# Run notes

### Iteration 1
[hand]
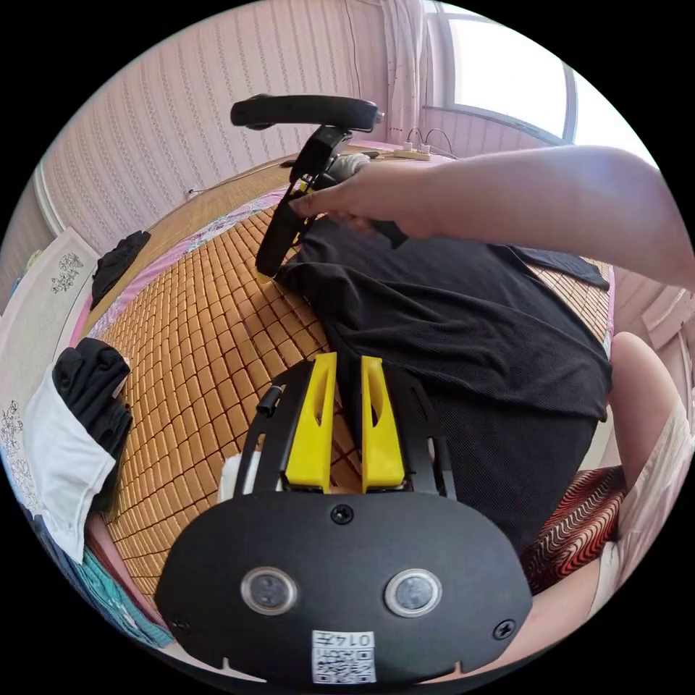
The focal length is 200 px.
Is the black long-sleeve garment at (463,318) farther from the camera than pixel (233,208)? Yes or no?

no


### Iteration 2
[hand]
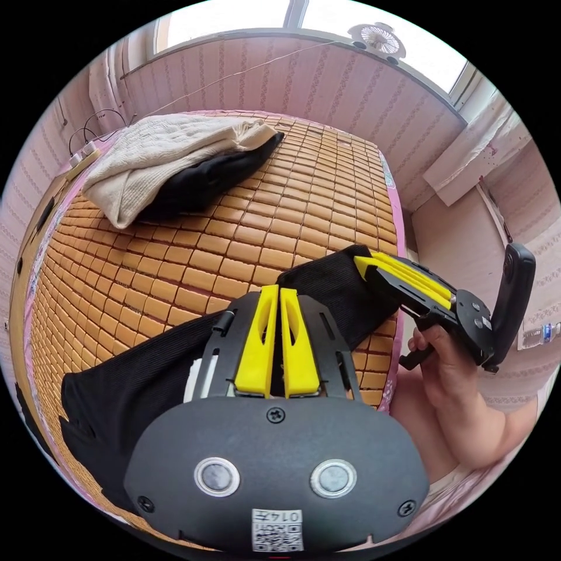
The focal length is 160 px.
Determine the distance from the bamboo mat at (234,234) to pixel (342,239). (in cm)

approximately 15.7 centimeters

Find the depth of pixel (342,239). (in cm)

approximately 23.1 centimeters

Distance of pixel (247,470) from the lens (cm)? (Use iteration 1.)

approximately 6.0 centimeters

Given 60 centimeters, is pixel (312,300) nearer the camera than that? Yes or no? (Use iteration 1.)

yes

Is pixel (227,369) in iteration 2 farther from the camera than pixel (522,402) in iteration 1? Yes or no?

no

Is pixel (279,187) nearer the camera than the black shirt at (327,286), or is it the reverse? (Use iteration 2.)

the black shirt at (327,286)

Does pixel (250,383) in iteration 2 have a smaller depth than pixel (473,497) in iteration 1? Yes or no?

yes

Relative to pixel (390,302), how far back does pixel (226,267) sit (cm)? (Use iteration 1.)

approximately 9.4 centimeters

